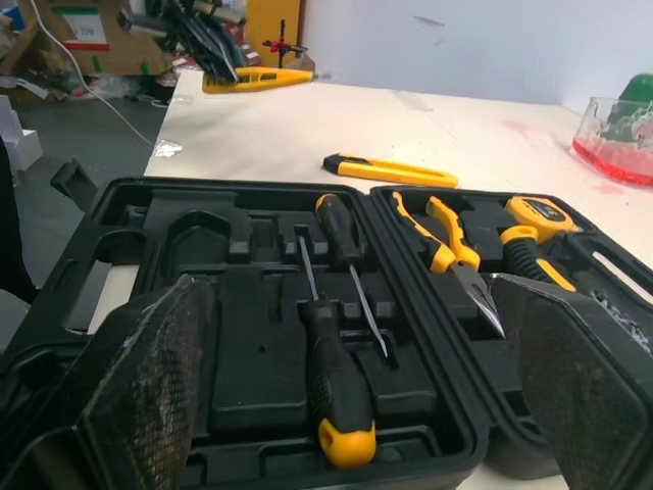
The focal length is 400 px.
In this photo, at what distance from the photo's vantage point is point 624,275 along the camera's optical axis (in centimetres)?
28.8

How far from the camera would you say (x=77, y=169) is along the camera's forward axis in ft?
0.84

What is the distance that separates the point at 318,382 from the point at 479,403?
0.231 feet

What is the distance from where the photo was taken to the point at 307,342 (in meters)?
0.20

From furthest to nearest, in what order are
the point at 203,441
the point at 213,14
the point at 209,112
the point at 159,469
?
the point at 209,112 → the point at 213,14 → the point at 203,441 → the point at 159,469

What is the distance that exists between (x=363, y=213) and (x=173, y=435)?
0.24 meters

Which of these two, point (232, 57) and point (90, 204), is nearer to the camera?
point (90, 204)

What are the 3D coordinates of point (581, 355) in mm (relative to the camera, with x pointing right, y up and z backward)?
(42, -18, -66)

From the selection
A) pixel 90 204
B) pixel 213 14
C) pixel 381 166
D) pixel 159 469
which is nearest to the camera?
pixel 159 469

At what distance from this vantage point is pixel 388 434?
0.17 m

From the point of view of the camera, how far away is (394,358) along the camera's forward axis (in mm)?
195

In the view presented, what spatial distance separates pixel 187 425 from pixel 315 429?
0.10 m

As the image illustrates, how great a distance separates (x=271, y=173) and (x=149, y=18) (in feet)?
0.55

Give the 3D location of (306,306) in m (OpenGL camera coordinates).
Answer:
(-0.010, -0.032, -0.217)

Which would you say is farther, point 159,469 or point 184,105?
point 184,105

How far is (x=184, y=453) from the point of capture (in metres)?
0.07

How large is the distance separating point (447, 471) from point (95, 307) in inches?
7.72

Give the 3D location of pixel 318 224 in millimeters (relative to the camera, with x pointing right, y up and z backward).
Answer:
(-5, 17, -292)

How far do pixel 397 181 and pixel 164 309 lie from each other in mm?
373

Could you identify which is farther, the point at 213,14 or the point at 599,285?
the point at 213,14

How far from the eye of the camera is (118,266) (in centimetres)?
24.9

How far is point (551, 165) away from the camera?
0.53 m

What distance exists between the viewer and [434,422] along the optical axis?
0.18 meters
